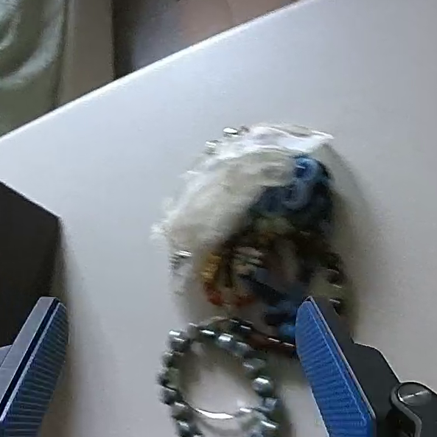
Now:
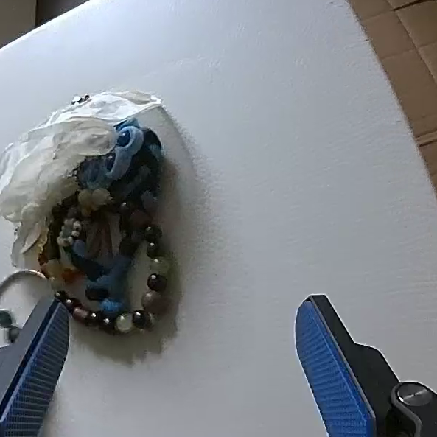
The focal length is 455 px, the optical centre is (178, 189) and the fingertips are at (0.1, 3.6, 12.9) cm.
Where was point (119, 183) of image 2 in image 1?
[297, 213]
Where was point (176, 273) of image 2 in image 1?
[355, 298]
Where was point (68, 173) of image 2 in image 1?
[248, 203]
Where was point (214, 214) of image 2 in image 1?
[388, 243]
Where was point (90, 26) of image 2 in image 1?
[232, 57]
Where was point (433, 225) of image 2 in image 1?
out of view
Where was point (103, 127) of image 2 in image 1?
[279, 158]
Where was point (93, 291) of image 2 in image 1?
[272, 316]
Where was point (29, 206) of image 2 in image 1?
[208, 234]
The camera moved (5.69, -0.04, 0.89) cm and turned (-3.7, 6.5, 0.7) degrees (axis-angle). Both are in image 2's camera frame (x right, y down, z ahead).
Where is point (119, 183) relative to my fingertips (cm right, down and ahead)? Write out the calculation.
Match in image 1: (297, 213)
Lens distortion: small
Corrected for the turn = (297, 213) rotated by (3.7, -6.5, -0.7) degrees = (243, 182)
Disparity in x = 243 - 119 = 124 px
Pixels from centre = 243 - 178 = 65 px
Depth = (focal length * move right - pixels from centre * move ahead) / disparity = (455 * 5.69 - 65 * 0.89) / 124 = (2588.95 - 57.85) / 124 = 2531.1 / 124 = 20.4 cm
Right of the camera = (x - centre x) * depth / focal length = (119 - 178) * 20.4 / 455 = -2.6 cm
Down from the camera = (y - centre y) * depth / focal length = (183 - 189) * 20.4 / 455 = -0.3 cm
From the fingertips = (right, down, depth) - fingertips = (-2.6, -0.3, 20.4) - (0.1, 3.6, 12.9) = (-2.7, -3.9, 7.5) cm
Would closing now pinch that exact spot? no
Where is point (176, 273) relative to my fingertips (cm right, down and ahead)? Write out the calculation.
Match in image 1: (355, 298)
Lens distortion: too large to triangulate
Depth ≈ 18.9 cm
Right of the camera = (x - centre x) * depth / focal length = (176 - 178) * 18.9 / 455 = -0.1 cm
Down from the camera = (y - centre y) * depth / focal length = (273 - 189) * 18.9 / 455 = 3.5 cm
From the fingertips = (right, down, depth) - fingertips = (-0.1, 3.5, 18.9) - (0.1, 3.6, 12.9) = (-0.2, -0.1, 6.0) cm
Would closing now pinch that exact spot? no
